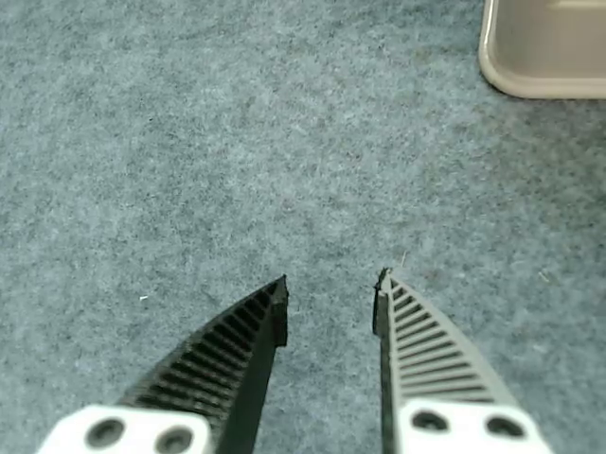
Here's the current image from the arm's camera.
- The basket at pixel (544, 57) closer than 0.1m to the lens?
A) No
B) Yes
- A
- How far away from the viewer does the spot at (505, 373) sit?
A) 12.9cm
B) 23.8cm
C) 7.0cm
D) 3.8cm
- A
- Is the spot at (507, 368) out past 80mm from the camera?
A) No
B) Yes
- B
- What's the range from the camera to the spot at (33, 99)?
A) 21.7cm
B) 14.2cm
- A
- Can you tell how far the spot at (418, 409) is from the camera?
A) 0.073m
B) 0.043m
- A
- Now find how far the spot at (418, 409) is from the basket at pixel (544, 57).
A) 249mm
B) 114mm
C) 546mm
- B
